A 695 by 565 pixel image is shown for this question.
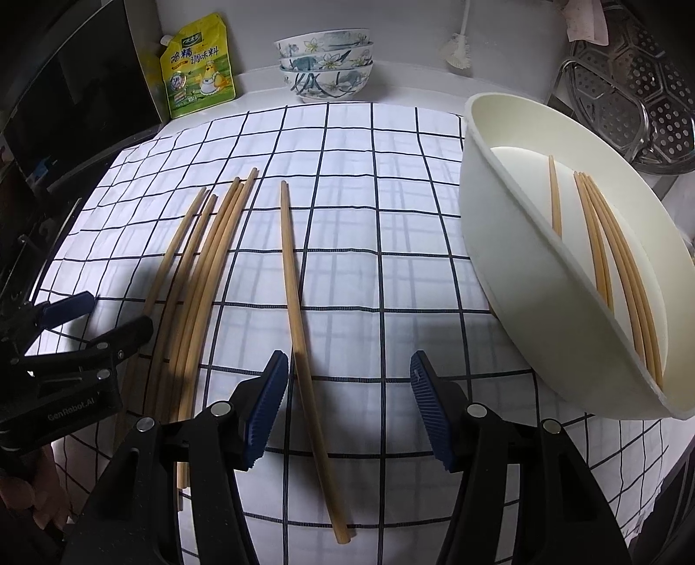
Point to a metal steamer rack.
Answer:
(630, 100)

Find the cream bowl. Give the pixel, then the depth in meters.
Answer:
(513, 270), 0.104 meters

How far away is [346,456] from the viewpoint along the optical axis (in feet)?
0.370

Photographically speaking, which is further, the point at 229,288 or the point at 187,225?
the point at 187,225

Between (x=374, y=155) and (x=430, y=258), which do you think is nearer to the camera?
(x=430, y=258)

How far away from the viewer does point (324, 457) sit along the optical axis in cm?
11.2

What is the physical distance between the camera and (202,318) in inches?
5.60

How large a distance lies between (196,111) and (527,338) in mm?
516

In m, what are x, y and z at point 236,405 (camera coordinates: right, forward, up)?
(-0.038, 0.079, -0.037)

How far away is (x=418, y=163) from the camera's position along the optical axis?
21.4 centimetres

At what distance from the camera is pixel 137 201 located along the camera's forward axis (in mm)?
202

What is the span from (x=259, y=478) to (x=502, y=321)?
153 millimetres

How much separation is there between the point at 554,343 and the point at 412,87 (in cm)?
43.2

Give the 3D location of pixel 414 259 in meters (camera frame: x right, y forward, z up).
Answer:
(0.042, 0.165, 0.024)

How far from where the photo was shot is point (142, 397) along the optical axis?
0.120 m

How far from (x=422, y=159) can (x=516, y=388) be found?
20.5 cm

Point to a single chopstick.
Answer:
(296, 304)

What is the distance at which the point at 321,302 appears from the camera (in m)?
0.151

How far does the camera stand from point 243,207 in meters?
0.187

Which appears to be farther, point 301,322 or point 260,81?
point 260,81
